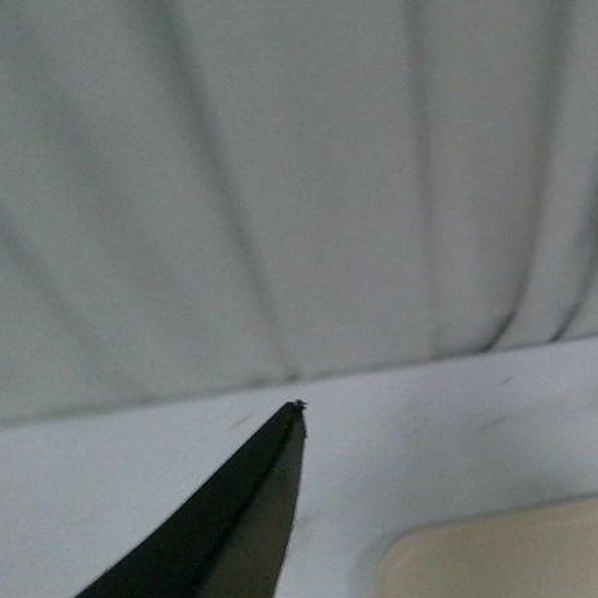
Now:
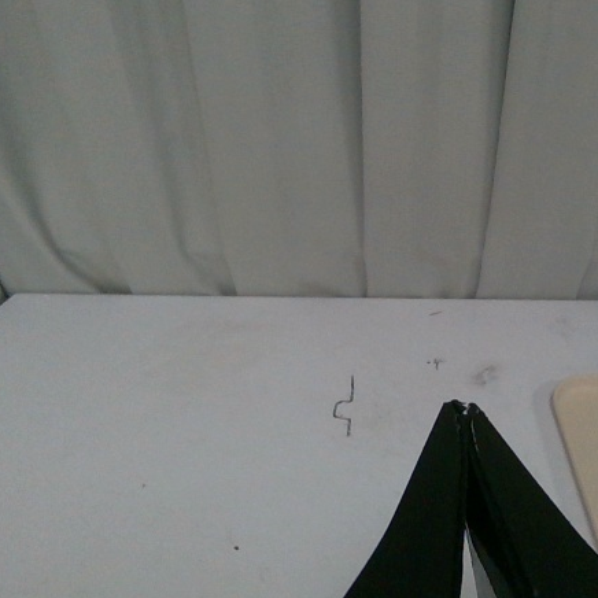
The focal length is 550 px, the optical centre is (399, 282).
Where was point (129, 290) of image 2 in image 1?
out of view
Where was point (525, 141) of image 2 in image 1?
[282, 210]
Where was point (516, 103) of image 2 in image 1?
[243, 161]
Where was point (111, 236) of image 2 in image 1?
out of view
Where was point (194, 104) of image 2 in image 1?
out of view
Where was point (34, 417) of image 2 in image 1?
out of view
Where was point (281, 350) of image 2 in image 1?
[11, 532]
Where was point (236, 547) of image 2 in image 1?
out of view
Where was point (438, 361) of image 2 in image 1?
hidden
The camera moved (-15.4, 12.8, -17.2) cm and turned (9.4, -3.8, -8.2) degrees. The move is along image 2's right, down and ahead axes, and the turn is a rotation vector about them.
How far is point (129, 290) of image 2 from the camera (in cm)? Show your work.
Same point in image 1: out of view, so can't triangulate
Depth ~ 60.6 cm
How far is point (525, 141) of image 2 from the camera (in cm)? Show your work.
Same point in image 1: (282, 210)
Lens distortion: small
With the camera's turn undone = (282, 210) rotated by (-9.4, 3.8, 8.2) degrees = (325, 288)
Parallax in x = 325 - 525 = -200 px
Pixels from centre = 325 - 399 = -74 px
Depth = (focal length * move right - pixels from centre * move ahead) / parallax = (550 * (-15.4) - (-74) * (-17.2)) / (-200) = (-8470 - 1272.8) / (-200) = -9742.8 / (-200) = 48.7 cm
